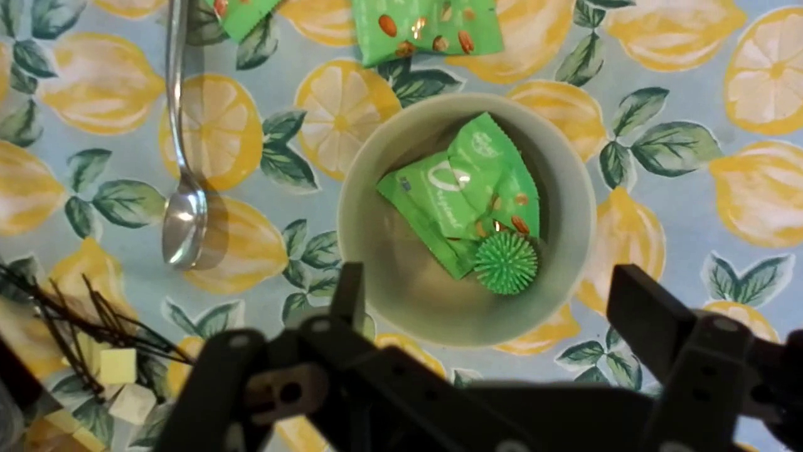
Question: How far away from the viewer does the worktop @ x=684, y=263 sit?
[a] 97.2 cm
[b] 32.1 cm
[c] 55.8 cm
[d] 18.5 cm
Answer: [b] 32.1 cm

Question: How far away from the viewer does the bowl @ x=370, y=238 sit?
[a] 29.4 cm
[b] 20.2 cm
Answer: [a] 29.4 cm

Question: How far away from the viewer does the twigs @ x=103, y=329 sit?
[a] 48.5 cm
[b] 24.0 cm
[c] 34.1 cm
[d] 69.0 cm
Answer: [c] 34.1 cm

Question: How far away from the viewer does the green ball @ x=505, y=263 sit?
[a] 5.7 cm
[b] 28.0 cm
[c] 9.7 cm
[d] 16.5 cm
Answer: [b] 28.0 cm

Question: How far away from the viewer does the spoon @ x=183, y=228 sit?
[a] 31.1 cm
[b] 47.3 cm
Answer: [a] 31.1 cm

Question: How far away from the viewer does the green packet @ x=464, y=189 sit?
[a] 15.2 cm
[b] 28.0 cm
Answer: [b] 28.0 cm

